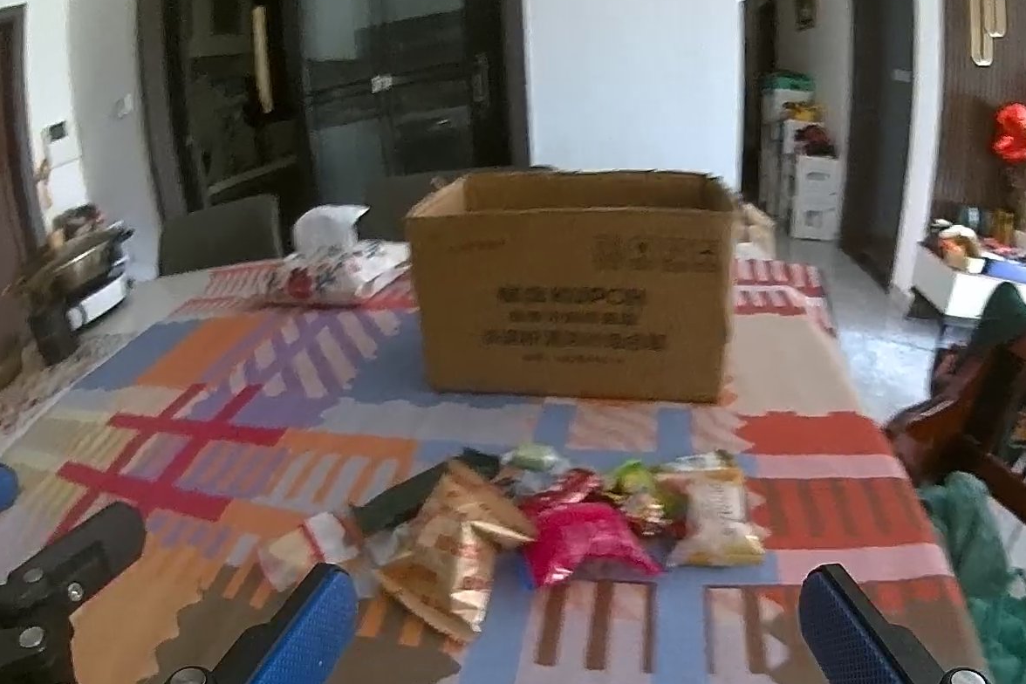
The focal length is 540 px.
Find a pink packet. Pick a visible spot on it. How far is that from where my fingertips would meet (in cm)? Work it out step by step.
Where the fingertips would meet: at (583, 554), depth ~ 12.9 cm
Pink packet: at (584, 543), depth ~ 25.0 cm
Forward = object depth - fingertip depth = 25.0 - 12.9 = 12.1 cm
Right of the fingertips ~ 0.2 cm
Down from the fingertips ~ 2.9 cm
Total distance = sqrt(forward**2 + right**2 + down**2) = sqrt(12.1**2 + 0.2**2 + 2.9**2) = 12.4 cm
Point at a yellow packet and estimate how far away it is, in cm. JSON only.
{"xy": [714, 517], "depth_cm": 26.4}
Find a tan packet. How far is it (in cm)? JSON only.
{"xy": [448, 555], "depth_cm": 24.3}
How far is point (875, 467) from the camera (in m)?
0.327
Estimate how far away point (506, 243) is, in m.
0.345
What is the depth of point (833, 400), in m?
0.396
